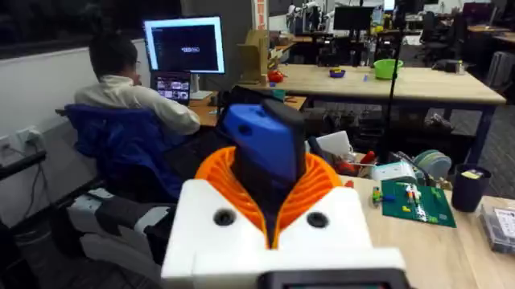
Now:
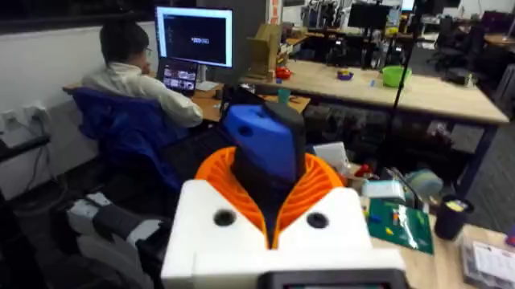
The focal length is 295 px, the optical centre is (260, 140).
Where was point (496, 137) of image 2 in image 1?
[494, 119]
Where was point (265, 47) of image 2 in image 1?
[255, 52]
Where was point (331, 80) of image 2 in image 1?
[324, 79]
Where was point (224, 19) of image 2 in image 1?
[212, 26]
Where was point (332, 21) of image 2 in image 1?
[318, 24]
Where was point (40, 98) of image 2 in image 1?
[34, 122]
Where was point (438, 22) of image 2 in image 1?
[420, 19]
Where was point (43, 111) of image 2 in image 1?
[38, 135]
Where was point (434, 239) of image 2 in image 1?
[454, 212]
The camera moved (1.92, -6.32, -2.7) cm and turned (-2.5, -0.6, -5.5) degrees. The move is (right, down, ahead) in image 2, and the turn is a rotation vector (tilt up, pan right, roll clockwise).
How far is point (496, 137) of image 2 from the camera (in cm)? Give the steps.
Match in image 1: (494, 119)
Lens distortion: small
Corrected for the turn = (494, 119) rotated by (2.5, 0.6, 5.5) degrees = (501, 129)
Shift in y = 129 - 137 = -8 px, too small to triangulate
Depth by eye ≈ 339.5 cm
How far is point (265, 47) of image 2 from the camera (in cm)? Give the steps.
Match in image 1: (255, 52)
Lens distortion: small
Corrected for the turn = (255, 52) rotated by (2.5, 0.6, 5.5) degrees = (267, 38)
Shift in y = 38 - 47 = -9 px, too small to triangulate
Depth by eye ≈ 238.2 cm
